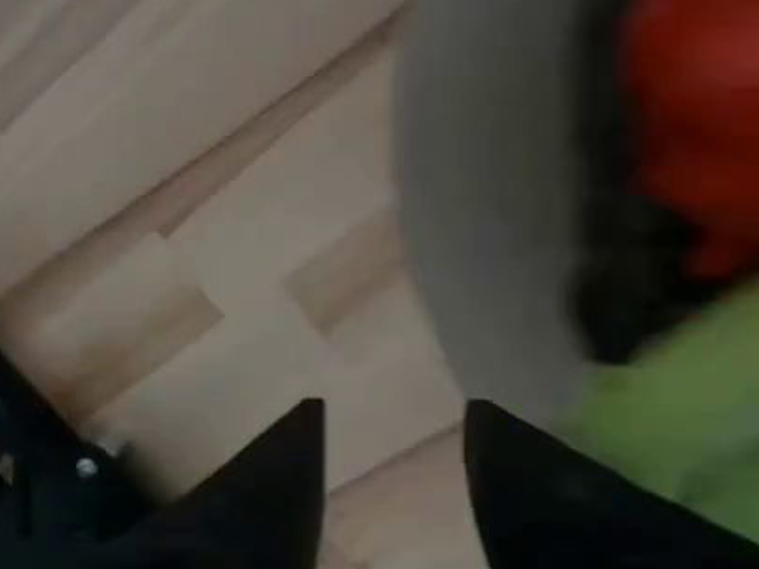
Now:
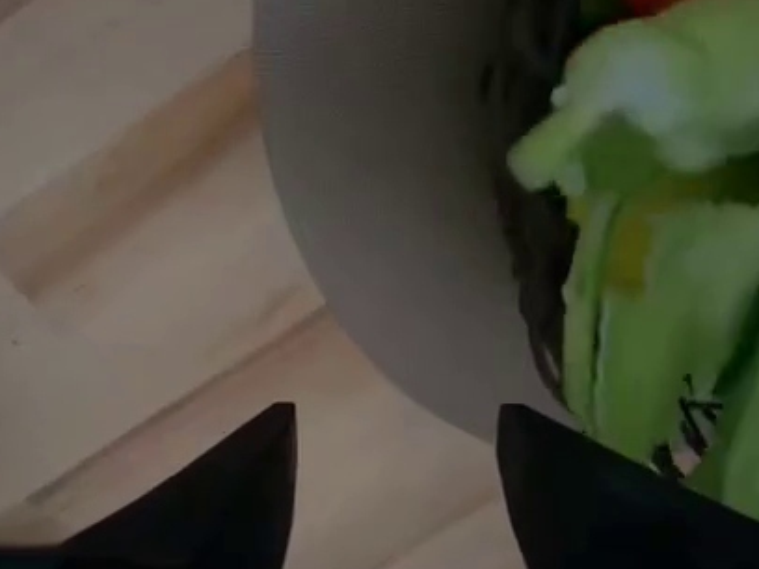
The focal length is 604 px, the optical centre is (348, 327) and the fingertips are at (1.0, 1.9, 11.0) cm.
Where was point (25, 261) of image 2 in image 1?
[320, 303]
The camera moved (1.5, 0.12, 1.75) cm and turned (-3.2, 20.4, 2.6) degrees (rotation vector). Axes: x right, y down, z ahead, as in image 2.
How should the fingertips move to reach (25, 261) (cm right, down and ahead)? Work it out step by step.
In image 1: (320, 303)
Lens distortion: small
Corrected for the turn = (320, 303) rotated by (3.2, -20.4, -2.6) degrees = (88, 272)
Shift in x = 88 - 25 = 63 px
Pixels from centre = 88 - 348 = -260 px
Depth = (focal length * move right - pixels from centre * move ahead) / shift = (604 * 1.5 - (-260) * 1.75) / 63 = (906 - (-455)) / 63 = 1361 / 63 = 21.6 cm
Right of the camera ≈ -11.7 cm
Down from the camera ≈ -2.4 cm
From the fingertips = (right, down, depth) - fingertips = (-11.7, -2.4, 21.6) - (1.0, 1.9, 11.0) = (-12.7, -4.3, 10.6) cm
Between the fingers? no
